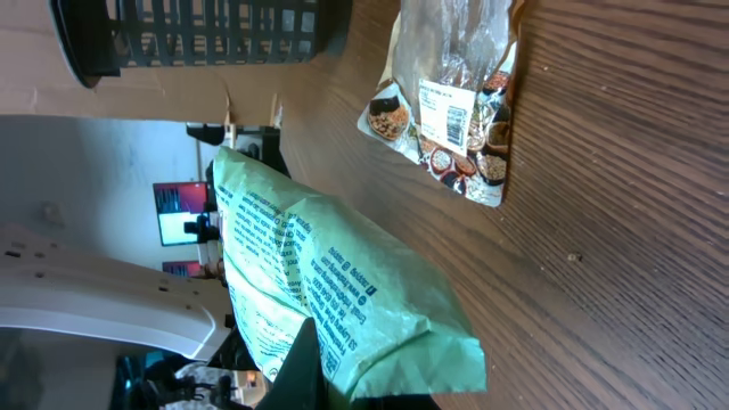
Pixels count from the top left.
1. Depth of the spot at pixel (x=661, y=393) from the viewer in centimeters? Answer in a sentence.
The spot at pixel (x=661, y=393) lies at roughly 14.9 centimetres from the camera.
2. Which of the pouch at (x=452, y=97) and the spot at pixel (x=631, y=132) is at the greater distance from the camera? Answer in a sentence.
In this photo, of the pouch at (x=452, y=97) and the spot at pixel (x=631, y=132), the more distant one is the pouch at (x=452, y=97).
3. Order the spot at pixel (x=530, y=55) and the spot at pixel (x=140, y=40) by distance to the camera: which is closest? Answer in a sentence.
Of the spot at pixel (x=530, y=55) and the spot at pixel (x=140, y=40), the camera is closer to the spot at pixel (x=530, y=55).
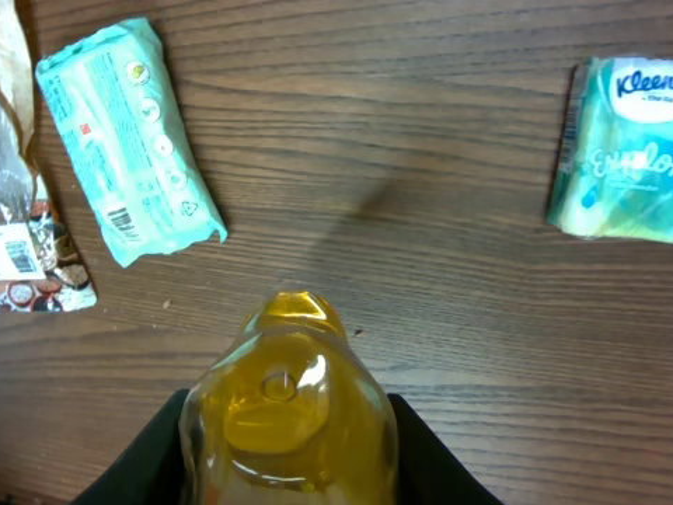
4. Depth of the bottle at (x=285, y=407) from the viewer in centimeters? Answer in a sentence.
The bottle at (x=285, y=407) lies at roughly 7.3 centimetres from the camera.
5. Which of the wipes pack at (x=128, y=140) and the blue tissue pack at (x=641, y=147) is at the greater distance from the camera? Answer in a sentence.
In this photo, of the wipes pack at (x=128, y=140) and the blue tissue pack at (x=641, y=147), the more distant one is the wipes pack.
6. Order the spot at pixel (x=665, y=406) and the spot at pixel (x=415, y=446) by distance to the camera: which is closest? Answer in a sentence.
Of the spot at pixel (x=665, y=406) and the spot at pixel (x=415, y=446), the camera is closer to the spot at pixel (x=415, y=446).
